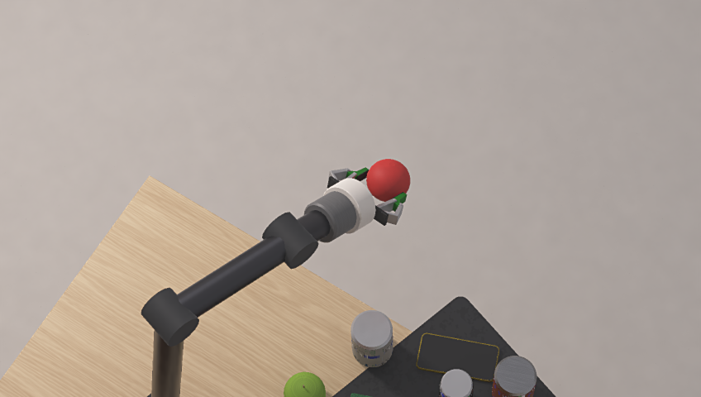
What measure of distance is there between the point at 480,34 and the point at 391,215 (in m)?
1.495

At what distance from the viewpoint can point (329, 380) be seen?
357.6 cm

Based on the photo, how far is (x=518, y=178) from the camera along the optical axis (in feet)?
14.835

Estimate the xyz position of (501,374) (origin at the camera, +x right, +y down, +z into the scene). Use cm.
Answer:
(26.2, 30.6, 345.8)

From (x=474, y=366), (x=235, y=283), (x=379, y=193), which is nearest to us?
(x=235, y=283)

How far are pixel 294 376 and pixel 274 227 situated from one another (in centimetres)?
46.6

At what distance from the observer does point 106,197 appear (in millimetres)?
4528

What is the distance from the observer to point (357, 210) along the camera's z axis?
10.564 ft

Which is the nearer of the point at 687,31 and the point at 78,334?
the point at 78,334

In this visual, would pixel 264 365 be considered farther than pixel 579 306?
No

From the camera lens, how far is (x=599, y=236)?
175.72 inches

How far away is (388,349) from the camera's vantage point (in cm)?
352.5

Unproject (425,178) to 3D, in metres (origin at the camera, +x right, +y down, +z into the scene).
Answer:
(0.170, -0.046, 4.527)

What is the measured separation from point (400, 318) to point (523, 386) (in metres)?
0.972

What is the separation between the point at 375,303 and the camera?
4.415 metres

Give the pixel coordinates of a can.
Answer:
(372, 338)

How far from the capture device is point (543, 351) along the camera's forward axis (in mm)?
4364

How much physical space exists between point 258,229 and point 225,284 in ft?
4.617
